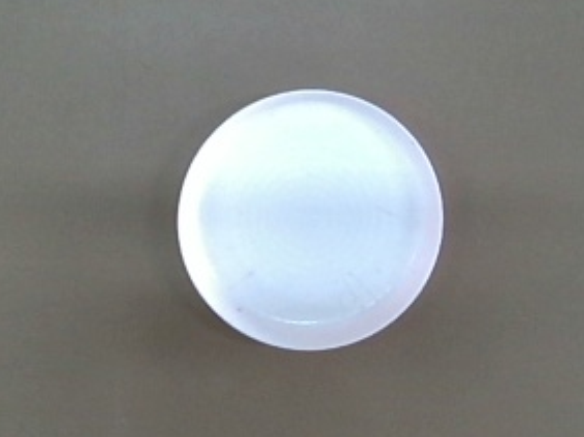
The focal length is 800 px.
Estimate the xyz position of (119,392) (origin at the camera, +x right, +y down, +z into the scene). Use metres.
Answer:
(-0.129, 0.129, 0.598)

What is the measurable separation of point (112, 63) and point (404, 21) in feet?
0.676

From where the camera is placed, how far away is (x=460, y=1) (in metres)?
0.557

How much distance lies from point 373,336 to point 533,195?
15.5 centimetres

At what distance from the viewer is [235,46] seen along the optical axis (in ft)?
1.820

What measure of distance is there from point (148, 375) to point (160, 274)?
0.257 ft

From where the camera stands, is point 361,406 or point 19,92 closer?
point 19,92

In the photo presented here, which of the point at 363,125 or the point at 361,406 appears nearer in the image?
the point at 363,125

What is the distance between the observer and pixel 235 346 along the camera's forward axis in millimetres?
596

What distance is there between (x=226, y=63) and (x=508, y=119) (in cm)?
20.4

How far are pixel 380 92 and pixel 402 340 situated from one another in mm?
184

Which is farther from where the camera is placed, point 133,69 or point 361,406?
point 361,406

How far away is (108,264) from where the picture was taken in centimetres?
57.9

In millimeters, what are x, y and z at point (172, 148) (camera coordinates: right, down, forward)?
(-85, -50, 566)

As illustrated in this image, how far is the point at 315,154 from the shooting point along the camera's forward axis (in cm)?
57.0

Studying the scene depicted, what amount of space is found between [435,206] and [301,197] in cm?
9.5

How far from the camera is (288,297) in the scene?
0.590m

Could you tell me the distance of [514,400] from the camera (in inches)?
24.21

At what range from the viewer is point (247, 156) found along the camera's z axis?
0.567 meters

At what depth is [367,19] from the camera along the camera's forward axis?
1.823ft

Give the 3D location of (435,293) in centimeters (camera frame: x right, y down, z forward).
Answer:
(10.5, 5.4, 59.6)
